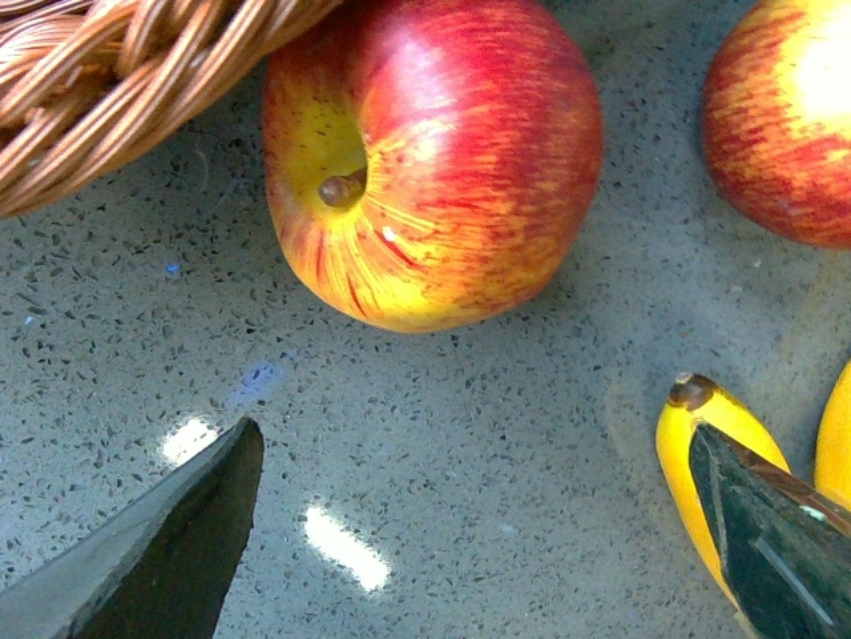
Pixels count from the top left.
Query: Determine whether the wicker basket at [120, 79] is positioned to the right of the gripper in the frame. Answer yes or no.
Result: No
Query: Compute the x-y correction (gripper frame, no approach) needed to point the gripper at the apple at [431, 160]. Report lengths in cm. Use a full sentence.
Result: It's 0.8 cm left and 5.0 cm up in the gripper's frame.
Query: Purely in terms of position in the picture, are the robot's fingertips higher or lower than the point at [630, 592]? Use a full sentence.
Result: The robot's fingertips are higher in the picture.
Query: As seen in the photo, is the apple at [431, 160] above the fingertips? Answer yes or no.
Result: Yes.
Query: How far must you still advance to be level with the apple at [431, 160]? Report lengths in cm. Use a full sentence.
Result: Counting only the direction the gripper points, the apple at [431, 160] is ahead of the jaw tips by 0.8 cm.
